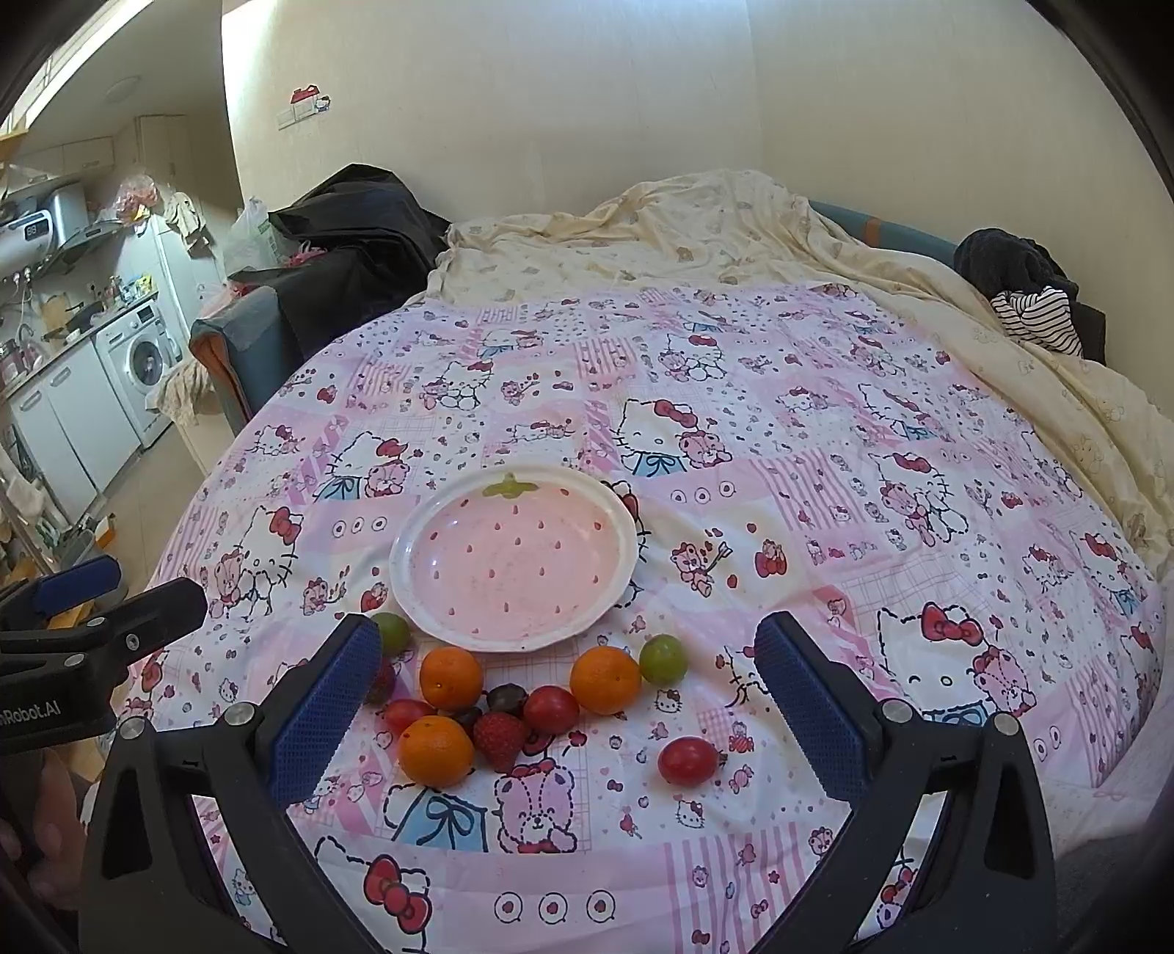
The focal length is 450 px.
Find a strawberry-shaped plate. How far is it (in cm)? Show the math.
Position in the image: (514, 562)
Edges: (390, 588), (635, 528)
Span in pixels = √((635 − 390)² + (588 − 528)²) = 252 px
Real span ≈ 19.9 cm
Distance from the camera = focal length × real span / span in pixels = 450 × 19.9 / 252 = 35.5 cm
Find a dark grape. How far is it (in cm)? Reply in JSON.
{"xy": [508, 694], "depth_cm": 26.5}
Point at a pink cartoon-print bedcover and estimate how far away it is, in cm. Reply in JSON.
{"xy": [808, 470], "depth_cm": 38.3}
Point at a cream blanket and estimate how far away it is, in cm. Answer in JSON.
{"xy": [661, 235], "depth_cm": 119.4}
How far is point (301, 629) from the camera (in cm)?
30.3
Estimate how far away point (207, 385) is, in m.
0.678
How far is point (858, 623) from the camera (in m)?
0.268
